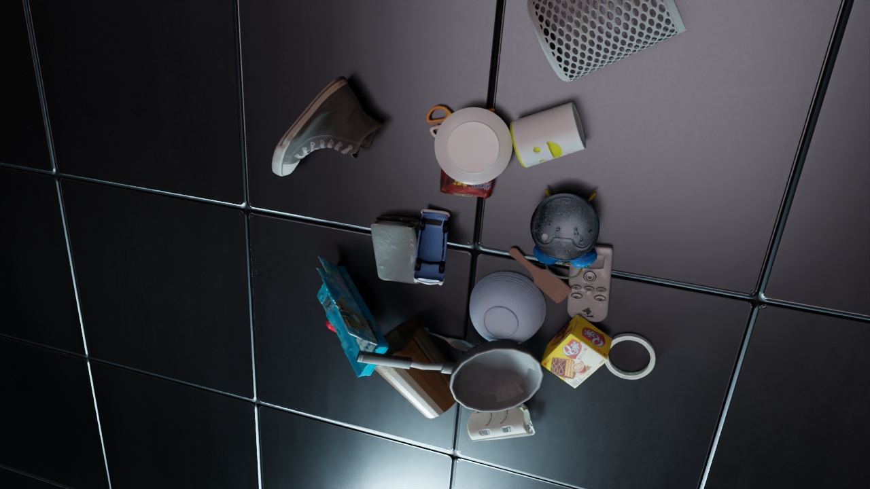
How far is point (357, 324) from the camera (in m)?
1.17
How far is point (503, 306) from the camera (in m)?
1.15
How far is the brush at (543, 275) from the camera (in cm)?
116.5
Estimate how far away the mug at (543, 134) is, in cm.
103.7
